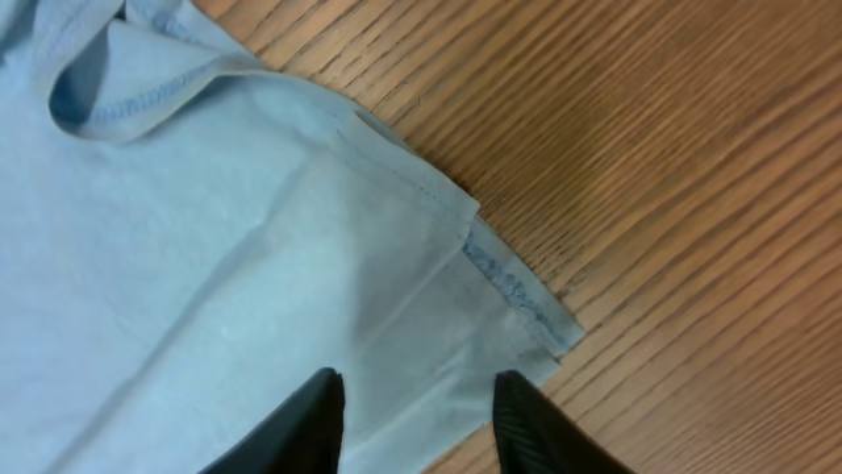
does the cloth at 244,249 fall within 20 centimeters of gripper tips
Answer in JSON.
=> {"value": true}
